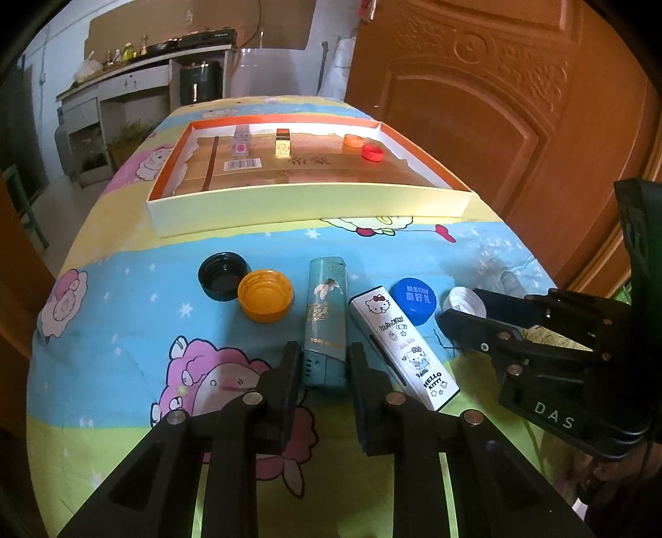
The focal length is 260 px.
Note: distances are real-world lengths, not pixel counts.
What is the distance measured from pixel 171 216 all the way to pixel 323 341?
13.6 cm

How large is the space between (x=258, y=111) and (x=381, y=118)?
1.364ft

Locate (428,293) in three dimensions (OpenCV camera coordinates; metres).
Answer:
(0.064, 0.006, 0.152)

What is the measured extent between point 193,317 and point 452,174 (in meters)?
0.290

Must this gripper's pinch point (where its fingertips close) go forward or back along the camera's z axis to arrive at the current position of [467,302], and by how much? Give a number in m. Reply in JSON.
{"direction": "forward", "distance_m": 0.025}

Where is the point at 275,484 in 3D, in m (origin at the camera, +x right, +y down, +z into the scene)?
(-0.023, 0.089, 0.085)

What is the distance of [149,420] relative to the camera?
88 mm

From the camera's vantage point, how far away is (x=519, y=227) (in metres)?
0.463

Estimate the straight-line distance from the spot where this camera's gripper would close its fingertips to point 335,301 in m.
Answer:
0.026

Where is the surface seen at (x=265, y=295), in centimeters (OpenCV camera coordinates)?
(-3.4, 0.7, 13.9)

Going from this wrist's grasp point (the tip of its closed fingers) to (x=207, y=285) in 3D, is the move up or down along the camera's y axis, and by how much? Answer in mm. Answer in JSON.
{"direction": "up", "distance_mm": 34}

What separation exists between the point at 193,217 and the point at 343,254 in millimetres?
112

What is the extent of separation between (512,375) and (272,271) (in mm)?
134

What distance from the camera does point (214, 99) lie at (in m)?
1.132

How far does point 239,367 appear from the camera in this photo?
4.65 inches

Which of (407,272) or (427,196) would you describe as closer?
(407,272)

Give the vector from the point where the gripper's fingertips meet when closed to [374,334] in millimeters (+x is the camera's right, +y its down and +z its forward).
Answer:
(25, -8, 1)

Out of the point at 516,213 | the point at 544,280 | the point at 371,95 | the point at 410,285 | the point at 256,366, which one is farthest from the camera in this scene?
the point at 371,95

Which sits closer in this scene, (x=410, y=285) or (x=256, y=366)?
(x=256, y=366)

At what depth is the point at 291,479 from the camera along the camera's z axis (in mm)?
88

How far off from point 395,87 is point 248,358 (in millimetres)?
785

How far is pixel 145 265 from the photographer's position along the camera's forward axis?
145 millimetres

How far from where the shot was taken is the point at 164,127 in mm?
368

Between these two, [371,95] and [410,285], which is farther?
[371,95]

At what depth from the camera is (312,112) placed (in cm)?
45.7

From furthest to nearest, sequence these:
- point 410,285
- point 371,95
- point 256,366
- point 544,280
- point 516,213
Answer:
point 371,95
point 516,213
point 544,280
point 410,285
point 256,366

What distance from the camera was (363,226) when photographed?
20.5 centimetres
